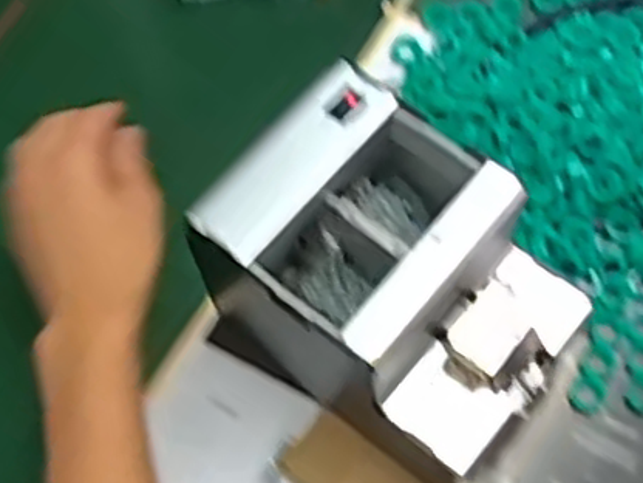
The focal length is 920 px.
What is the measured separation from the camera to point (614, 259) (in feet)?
1.977

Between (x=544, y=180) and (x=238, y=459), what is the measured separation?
0.266m

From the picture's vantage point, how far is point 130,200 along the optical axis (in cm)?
53.4

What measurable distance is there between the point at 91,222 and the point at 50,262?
0.103ft

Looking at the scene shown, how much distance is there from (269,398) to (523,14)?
0.345 metres

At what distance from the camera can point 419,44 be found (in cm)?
68.6

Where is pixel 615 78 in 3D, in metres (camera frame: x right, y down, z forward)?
(0.201, -0.111, 0.632)

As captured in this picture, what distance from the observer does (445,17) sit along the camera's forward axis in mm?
696

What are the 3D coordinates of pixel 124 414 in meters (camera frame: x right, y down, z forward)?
(-0.096, 0.085, 0.452)

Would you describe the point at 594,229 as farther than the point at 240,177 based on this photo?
Yes

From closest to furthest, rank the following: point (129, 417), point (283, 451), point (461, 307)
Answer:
point (129, 417) → point (461, 307) → point (283, 451)

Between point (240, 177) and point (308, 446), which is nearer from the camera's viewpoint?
point (240, 177)

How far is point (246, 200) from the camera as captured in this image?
0.469 metres

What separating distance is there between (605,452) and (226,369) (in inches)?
9.47

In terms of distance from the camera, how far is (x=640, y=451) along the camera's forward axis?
0.557 metres

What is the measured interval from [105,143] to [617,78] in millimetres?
343

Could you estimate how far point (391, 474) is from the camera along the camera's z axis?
1.790 feet

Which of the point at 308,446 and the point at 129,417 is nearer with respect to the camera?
the point at 129,417

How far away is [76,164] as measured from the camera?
0.520 m

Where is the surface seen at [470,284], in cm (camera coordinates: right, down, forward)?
(8.4, 2.4, 51.6)

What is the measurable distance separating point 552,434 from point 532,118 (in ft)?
0.685

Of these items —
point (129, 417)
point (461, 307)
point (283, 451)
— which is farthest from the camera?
point (283, 451)

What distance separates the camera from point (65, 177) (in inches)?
20.16
